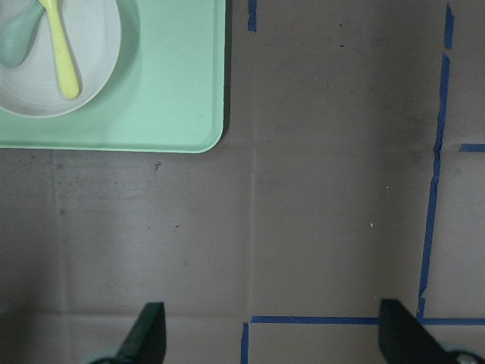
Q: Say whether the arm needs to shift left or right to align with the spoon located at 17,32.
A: Compared with the jaws, the spoon located at 17,32 is off to the left.
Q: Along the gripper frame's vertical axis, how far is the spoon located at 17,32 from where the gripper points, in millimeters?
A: For the arm to point straight at the spoon located at 17,32, its up/down shift in the tool frame is 208 millimeters up.
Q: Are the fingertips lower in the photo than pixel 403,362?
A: No.
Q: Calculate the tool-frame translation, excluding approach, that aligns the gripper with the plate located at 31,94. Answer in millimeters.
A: The alignment correction needed for the plate located at 31,94 in the gripper's frame is 272 millimeters left and 137 millimeters up.
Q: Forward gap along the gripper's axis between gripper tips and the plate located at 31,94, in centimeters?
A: Measured along the approach axis, the fingertips are short of the plate located at 31,94 by 28 centimeters.
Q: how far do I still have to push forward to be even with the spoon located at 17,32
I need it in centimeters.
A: Along the tool axis, the spoon located at 17,32 sits beyond the tool tip by 27 centimeters.
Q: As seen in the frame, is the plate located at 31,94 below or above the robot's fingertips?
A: In the frame, the plate located at 31,94 is above the robot's fingertips.
